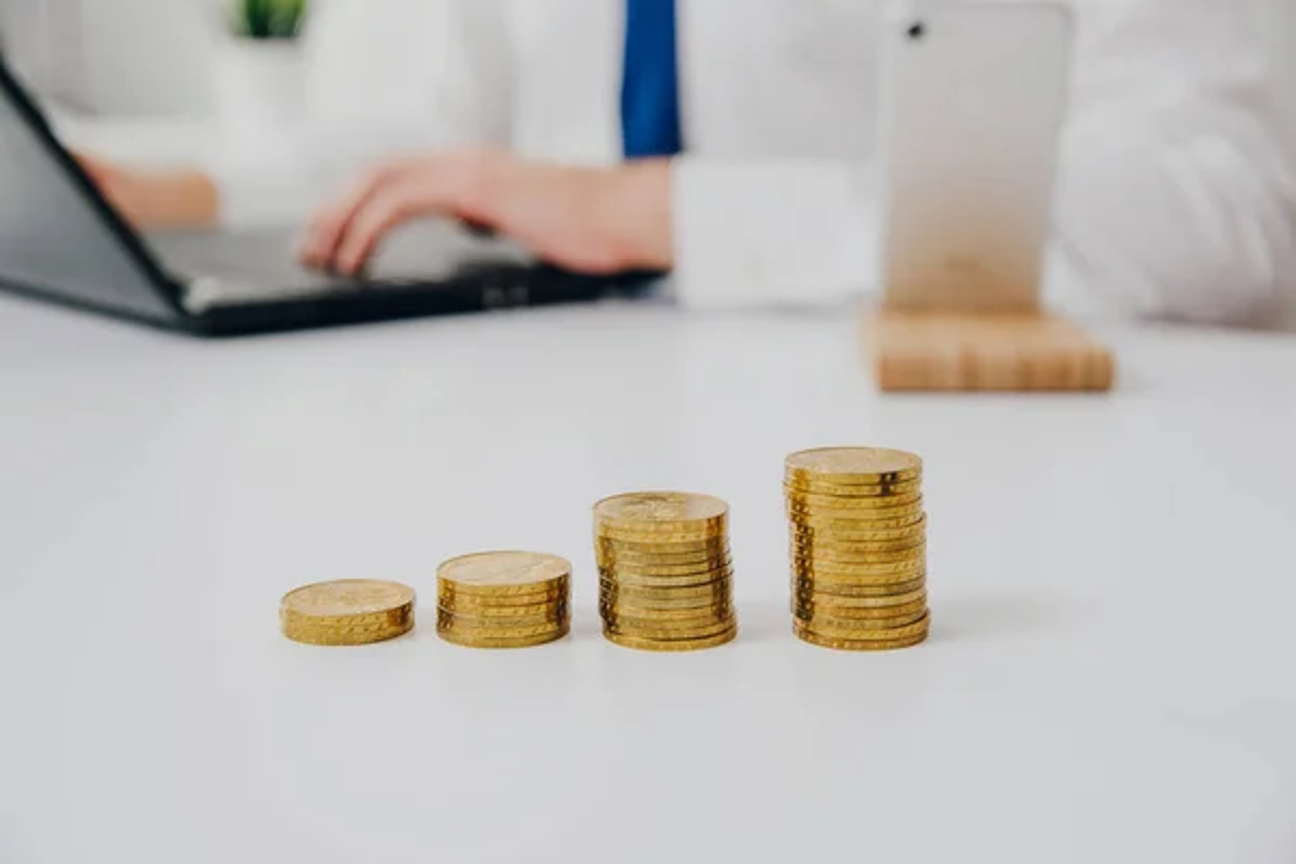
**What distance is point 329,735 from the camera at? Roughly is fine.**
From the viewpoint of this photo, point 329,735 is 406mm away.

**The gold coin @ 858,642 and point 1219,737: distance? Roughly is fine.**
A string stretched from the gold coin @ 858,642 to point 1219,737 would measure 65mm.

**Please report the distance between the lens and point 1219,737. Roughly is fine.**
The camera depth at point 1219,737 is 402mm.

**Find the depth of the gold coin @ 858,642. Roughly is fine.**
In this image, the depth of the gold coin @ 858,642 is roughly 432mm.

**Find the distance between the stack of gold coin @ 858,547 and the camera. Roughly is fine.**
The picture puts the stack of gold coin @ 858,547 at a depth of 433mm.

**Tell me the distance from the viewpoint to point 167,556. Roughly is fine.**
Judging by eye, point 167,556 is 475mm from the camera.

